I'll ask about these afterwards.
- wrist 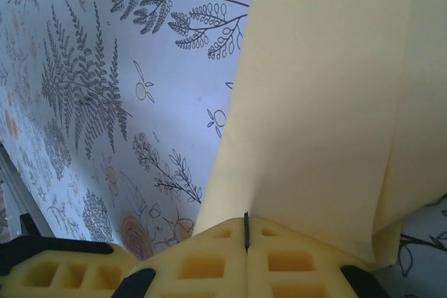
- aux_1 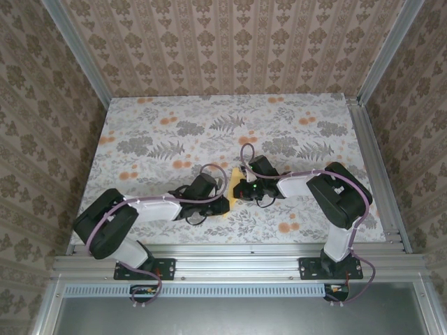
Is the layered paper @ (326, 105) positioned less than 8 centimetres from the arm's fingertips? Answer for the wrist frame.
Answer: yes
